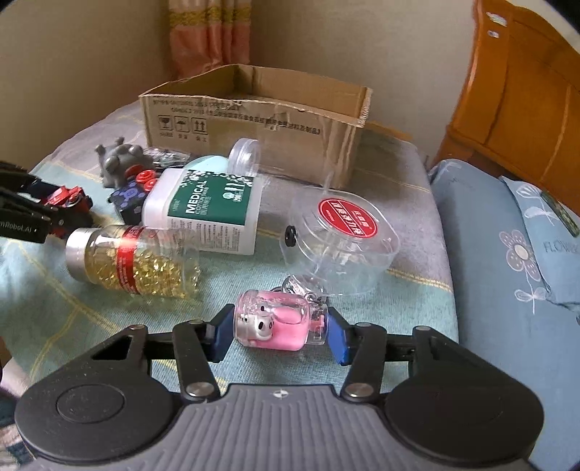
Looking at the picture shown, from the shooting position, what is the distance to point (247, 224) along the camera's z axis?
0.585 ft

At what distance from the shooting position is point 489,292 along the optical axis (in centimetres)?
34.5

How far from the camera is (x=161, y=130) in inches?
10.87

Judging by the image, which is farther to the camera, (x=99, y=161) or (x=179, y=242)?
(x=99, y=161)

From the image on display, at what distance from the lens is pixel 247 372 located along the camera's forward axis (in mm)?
147

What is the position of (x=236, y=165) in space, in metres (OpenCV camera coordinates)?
(-0.037, -0.071, 0.222)

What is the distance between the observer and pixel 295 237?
17.5cm

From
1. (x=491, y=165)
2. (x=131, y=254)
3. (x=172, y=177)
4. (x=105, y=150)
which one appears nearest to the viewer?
(x=131, y=254)

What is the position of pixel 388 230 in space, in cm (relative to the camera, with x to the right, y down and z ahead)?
(7.7, -1.3, 18.3)

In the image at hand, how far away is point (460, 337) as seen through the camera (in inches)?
11.81

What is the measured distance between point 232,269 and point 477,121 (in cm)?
79.1

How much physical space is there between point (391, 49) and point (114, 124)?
0.852m

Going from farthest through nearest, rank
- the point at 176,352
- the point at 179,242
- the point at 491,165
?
1. the point at 491,165
2. the point at 179,242
3. the point at 176,352

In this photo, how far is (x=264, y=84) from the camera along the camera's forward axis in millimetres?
428

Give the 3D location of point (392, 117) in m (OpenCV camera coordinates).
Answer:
(0.401, -0.470, 0.836)

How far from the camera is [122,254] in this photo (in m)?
0.143

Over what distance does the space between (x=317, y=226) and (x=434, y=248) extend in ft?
0.472

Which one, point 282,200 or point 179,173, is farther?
point 282,200

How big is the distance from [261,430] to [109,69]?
812 millimetres

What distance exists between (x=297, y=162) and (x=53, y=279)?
25.0 cm

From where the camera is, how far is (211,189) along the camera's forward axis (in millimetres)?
190

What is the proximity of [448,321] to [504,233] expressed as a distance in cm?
46.3
